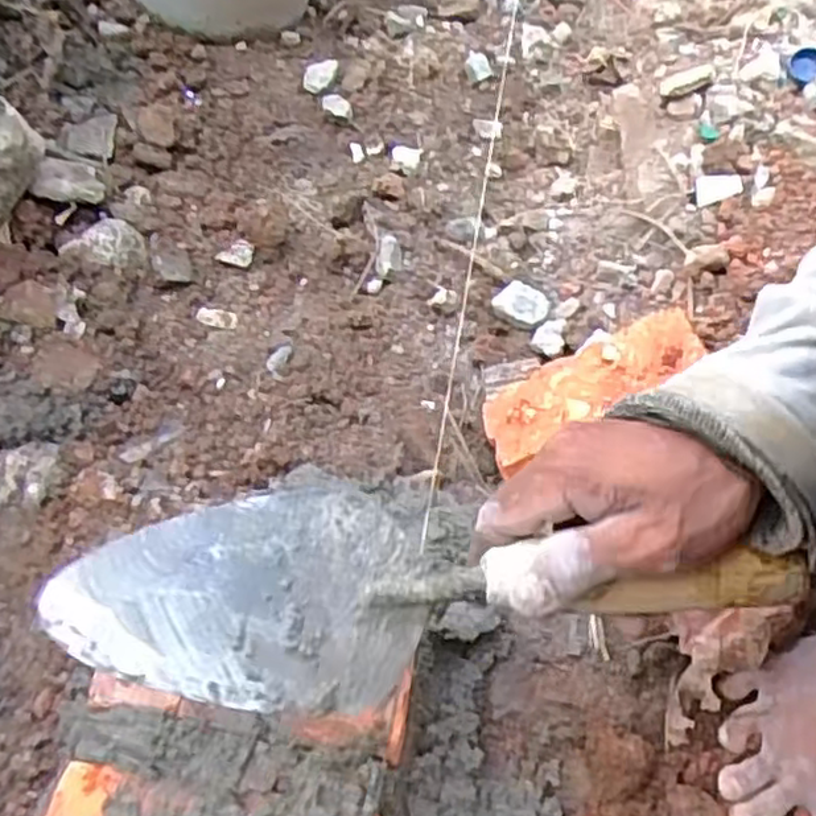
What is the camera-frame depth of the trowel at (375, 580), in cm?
36.5
